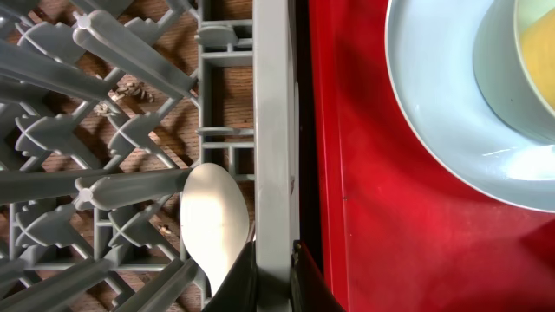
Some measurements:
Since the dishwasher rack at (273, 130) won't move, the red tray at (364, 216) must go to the left in the image to meet it.
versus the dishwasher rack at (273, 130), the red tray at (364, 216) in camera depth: farther
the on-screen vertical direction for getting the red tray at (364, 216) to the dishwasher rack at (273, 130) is up
